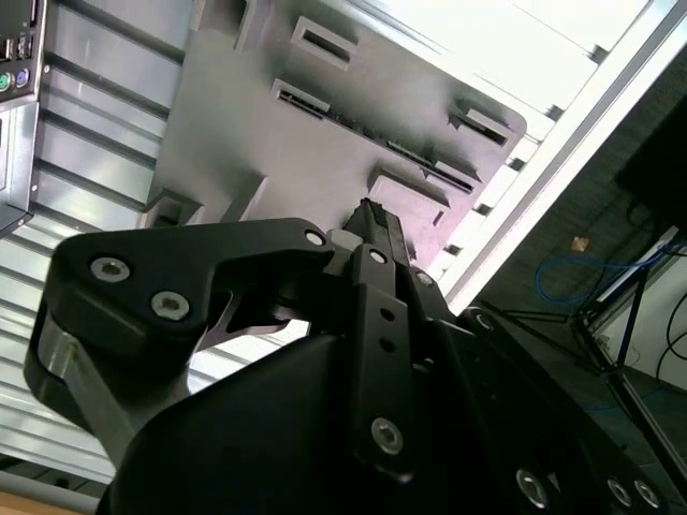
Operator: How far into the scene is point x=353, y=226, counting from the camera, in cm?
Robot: I'd estimate 15.7 centimetres.
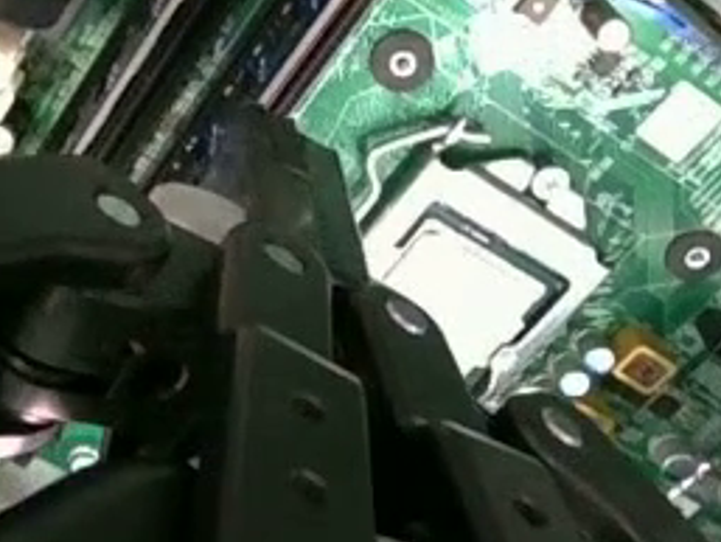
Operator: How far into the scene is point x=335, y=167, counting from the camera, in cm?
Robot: I'd estimate 16.5 centimetres.
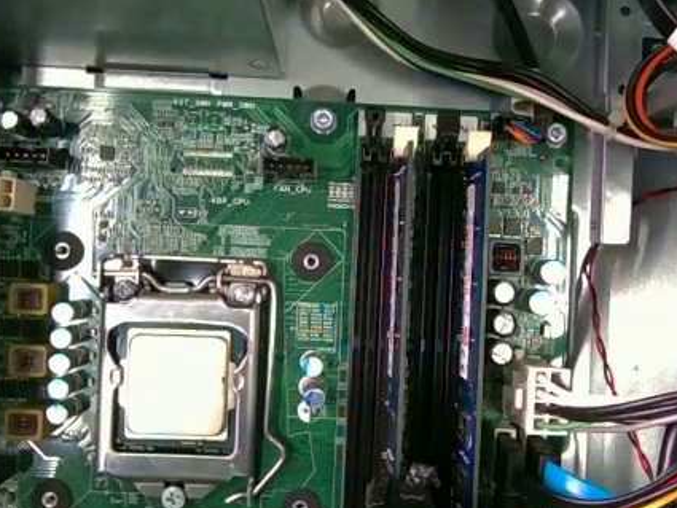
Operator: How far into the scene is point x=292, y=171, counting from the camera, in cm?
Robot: I'd estimate 19.0 centimetres.
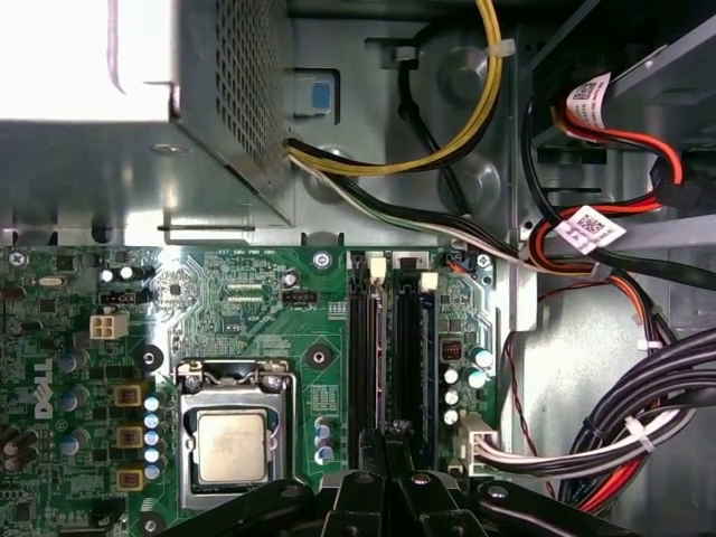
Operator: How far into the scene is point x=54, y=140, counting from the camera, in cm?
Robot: I'd estimate 6.4 centimetres.
